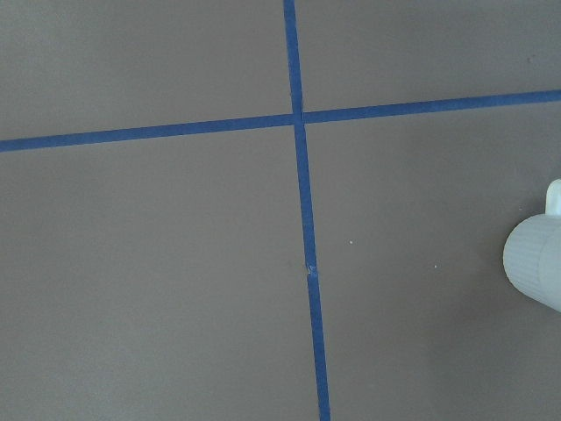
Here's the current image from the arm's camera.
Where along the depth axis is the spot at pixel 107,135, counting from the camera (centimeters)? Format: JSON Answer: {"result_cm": 35.9}
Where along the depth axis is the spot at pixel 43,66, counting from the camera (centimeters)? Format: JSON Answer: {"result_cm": 35.6}
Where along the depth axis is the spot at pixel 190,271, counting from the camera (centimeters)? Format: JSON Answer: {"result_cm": 36.5}
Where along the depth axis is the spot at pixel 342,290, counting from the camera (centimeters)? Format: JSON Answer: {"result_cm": 36.7}
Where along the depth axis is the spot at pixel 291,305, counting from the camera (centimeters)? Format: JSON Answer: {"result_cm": 36.7}
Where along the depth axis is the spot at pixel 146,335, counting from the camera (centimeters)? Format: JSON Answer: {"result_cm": 36.7}
